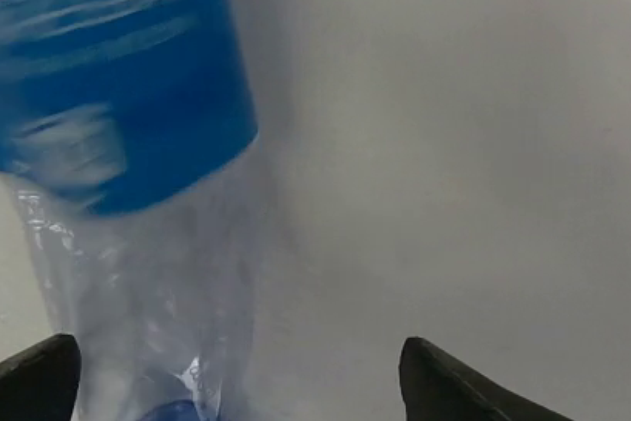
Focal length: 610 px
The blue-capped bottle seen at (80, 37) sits 7.9 centimetres from the gripper's fingertips.
